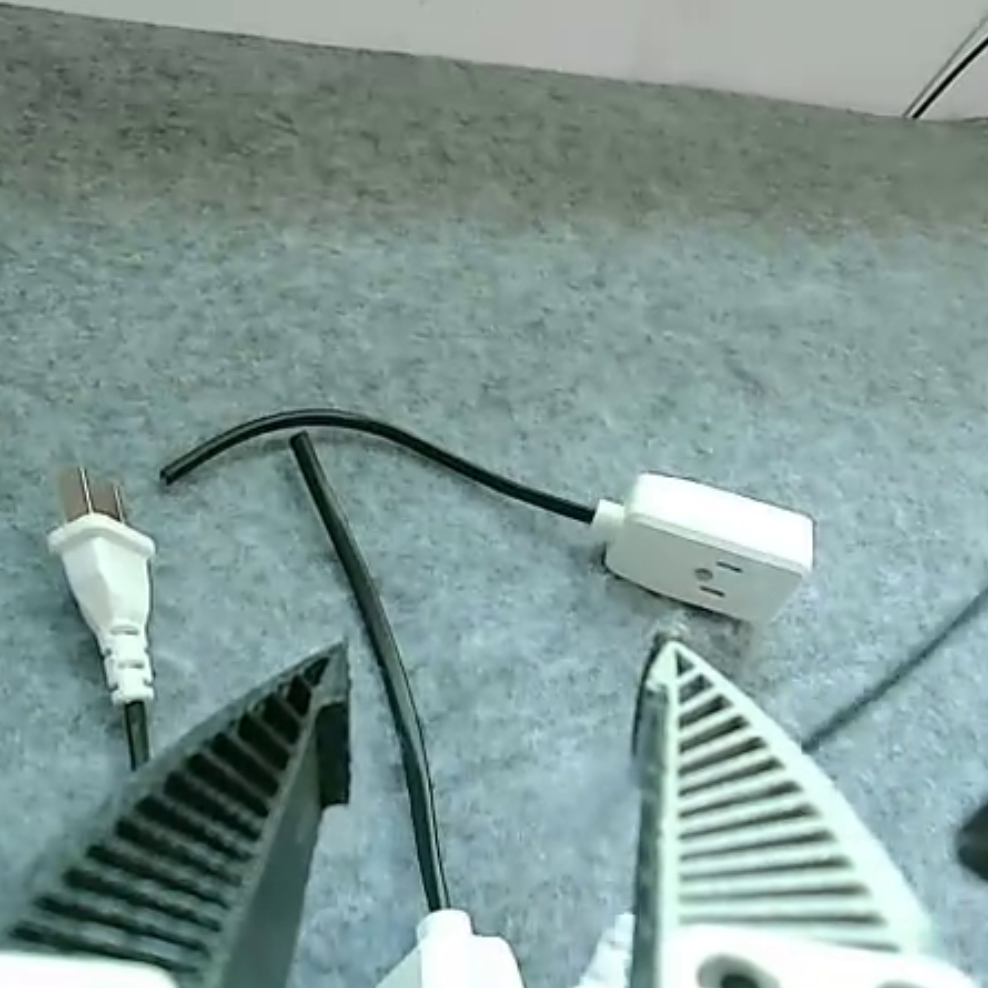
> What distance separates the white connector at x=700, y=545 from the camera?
about 26.7 cm
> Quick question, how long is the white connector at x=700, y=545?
about 5.8 cm
